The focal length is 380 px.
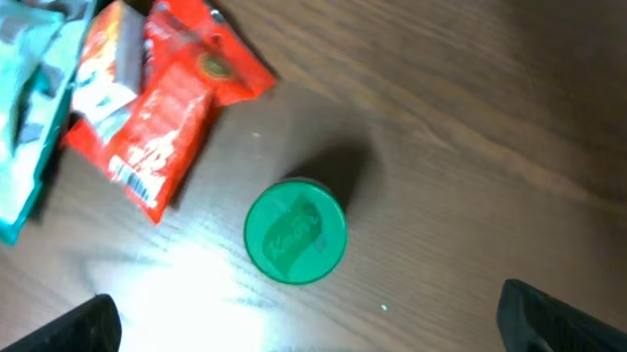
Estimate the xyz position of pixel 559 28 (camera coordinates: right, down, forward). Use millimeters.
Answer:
(199, -120, 310)

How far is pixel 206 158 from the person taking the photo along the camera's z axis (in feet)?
1.034

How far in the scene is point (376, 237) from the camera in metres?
0.317

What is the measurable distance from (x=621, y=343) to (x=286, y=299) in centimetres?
27.7

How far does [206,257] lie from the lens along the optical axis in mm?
319

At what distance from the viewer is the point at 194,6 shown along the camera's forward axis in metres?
0.290

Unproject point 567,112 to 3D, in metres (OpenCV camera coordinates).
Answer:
(0.208, -0.052, 0.312)

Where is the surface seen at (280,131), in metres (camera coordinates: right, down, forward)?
(-0.028, -0.037, 0.314)

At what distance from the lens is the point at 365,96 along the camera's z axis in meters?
0.312

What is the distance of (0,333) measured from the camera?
323 millimetres

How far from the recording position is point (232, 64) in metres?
0.290

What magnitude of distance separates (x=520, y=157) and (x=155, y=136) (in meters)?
0.292

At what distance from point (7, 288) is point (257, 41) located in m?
0.313

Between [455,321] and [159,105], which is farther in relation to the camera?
[455,321]

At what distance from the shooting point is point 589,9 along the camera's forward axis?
1.015 ft

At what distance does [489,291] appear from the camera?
318 millimetres

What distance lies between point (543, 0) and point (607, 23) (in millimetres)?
55

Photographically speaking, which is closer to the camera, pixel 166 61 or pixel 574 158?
pixel 166 61

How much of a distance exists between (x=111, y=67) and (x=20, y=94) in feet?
0.318

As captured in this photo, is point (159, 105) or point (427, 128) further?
point (427, 128)

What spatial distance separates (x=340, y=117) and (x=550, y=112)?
172mm
